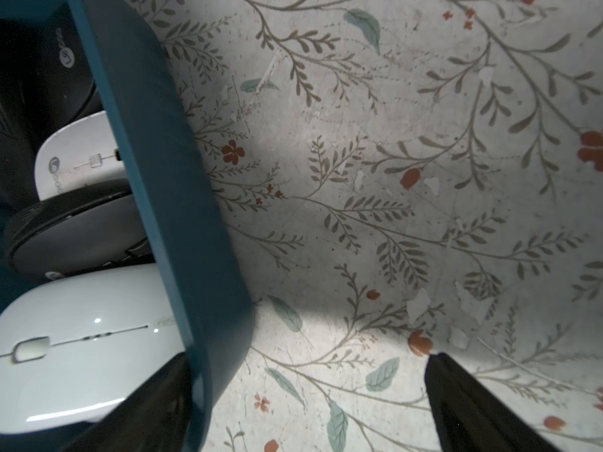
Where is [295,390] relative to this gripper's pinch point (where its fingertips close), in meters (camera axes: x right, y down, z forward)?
(-0.009, 0.041, 0.055)

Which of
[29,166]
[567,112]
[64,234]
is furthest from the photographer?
[29,166]

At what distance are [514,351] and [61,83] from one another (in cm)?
27.8

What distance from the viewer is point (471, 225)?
120 millimetres

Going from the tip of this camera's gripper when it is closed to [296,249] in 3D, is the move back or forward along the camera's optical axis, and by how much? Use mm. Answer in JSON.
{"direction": "forward", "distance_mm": 51}

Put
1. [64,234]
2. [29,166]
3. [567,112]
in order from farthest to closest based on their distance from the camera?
[29,166] → [64,234] → [567,112]

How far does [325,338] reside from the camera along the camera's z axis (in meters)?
0.144

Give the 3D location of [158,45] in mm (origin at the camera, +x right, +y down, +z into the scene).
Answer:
(-85, -101, 154)

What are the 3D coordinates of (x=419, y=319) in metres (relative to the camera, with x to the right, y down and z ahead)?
(0.062, 0.045, 0.130)

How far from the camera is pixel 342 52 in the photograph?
0.437 ft

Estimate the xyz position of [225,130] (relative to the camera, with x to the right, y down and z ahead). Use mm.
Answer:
(-46, -54, 155)

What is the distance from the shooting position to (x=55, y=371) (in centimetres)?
11.7

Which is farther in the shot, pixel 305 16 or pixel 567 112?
pixel 305 16

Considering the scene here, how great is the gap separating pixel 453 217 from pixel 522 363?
7.3 cm

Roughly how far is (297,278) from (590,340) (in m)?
0.141

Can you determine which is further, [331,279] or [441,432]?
[331,279]

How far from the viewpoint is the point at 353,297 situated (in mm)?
139

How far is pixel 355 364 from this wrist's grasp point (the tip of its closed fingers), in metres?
0.056

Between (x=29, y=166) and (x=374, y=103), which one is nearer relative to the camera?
(x=374, y=103)

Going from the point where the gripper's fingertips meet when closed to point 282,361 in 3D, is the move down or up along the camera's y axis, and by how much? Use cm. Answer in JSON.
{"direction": "down", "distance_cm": 2.6}

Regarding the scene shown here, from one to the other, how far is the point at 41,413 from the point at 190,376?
0.255ft

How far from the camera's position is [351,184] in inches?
5.33

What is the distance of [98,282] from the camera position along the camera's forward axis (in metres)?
0.129

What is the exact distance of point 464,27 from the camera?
11.6 cm

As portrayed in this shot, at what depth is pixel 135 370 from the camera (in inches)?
4.63

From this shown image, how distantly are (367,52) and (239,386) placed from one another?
0.640 feet
